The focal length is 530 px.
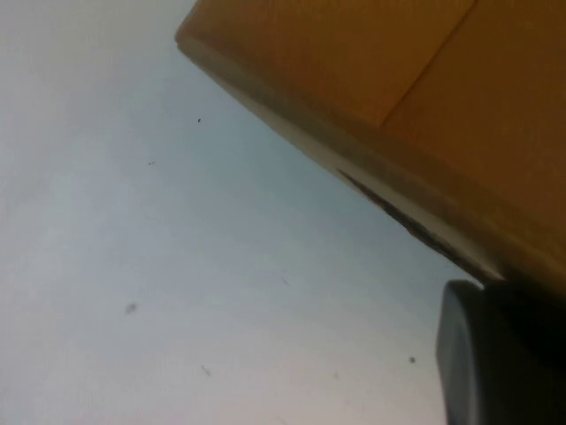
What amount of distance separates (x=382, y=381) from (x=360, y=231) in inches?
3.86

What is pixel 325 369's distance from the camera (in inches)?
13.05

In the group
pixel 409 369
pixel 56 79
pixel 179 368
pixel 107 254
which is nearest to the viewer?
pixel 409 369

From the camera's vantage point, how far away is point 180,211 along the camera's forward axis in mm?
414

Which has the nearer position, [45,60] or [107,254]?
[107,254]

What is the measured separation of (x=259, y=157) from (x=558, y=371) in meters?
0.347

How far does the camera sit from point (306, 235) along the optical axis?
37.3 centimetres

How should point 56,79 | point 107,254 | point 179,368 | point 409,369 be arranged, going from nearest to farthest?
point 409,369, point 179,368, point 107,254, point 56,79

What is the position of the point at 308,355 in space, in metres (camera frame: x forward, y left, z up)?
(0.338, -0.020, -0.087)

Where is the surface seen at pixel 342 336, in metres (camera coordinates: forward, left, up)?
(0.336, -0.042, -0.074)

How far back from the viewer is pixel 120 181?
445 millimetres

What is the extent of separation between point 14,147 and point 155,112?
0.470 feet

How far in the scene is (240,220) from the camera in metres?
0.395

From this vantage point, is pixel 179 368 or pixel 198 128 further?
pixel 198 128

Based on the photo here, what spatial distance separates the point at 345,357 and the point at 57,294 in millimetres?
232

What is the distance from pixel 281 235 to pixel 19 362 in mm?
220

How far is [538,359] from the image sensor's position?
0.265 ft

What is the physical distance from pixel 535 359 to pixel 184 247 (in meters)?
0.337

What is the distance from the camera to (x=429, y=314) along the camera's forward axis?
326mm

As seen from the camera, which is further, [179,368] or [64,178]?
[64,178]

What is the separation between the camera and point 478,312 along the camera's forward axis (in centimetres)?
9.6

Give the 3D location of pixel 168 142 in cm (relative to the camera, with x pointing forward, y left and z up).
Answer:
(44.7, 9.0, 6.4)

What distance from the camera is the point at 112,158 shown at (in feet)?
1.504
